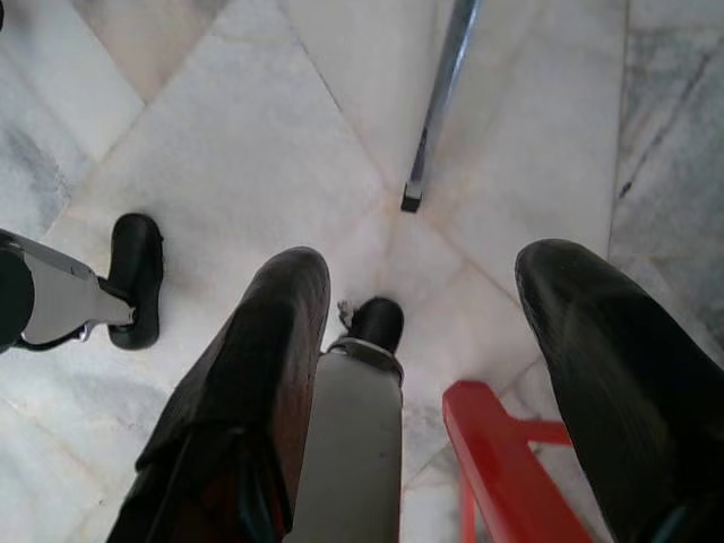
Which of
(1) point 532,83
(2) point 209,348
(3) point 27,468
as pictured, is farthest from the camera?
(3) point 27,468

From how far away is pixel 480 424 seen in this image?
55.6cm

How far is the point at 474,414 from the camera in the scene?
1.900 ft

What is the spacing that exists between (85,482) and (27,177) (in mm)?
466

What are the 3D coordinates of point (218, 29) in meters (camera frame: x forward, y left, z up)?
(0.593, 0.186, 0.302)

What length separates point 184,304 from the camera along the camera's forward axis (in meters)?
0.65

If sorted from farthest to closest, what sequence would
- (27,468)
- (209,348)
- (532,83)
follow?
(27,468), (532,83), (209,348)

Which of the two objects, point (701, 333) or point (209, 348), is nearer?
point (209, 348)

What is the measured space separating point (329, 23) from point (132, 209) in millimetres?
365

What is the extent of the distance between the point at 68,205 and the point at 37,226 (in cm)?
5.5

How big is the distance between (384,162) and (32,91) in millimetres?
480

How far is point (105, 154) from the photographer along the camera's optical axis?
0.62 m

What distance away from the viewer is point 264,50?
594mm

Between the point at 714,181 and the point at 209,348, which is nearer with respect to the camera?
the point at 209,348

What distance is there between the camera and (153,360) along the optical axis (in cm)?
66.7

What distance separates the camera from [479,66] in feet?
1.91

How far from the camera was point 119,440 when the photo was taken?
27.11 inches

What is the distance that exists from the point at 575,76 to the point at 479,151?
6.04 inches

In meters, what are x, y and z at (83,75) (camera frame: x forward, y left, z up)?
(0.609, 0.372, 0.249)

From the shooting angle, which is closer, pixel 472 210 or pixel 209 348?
pixel 209 348

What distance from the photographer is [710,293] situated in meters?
0.62

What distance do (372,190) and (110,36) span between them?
0.40m

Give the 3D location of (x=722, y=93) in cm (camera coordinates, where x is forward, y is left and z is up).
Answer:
(59.0, -46.6, 21.8)
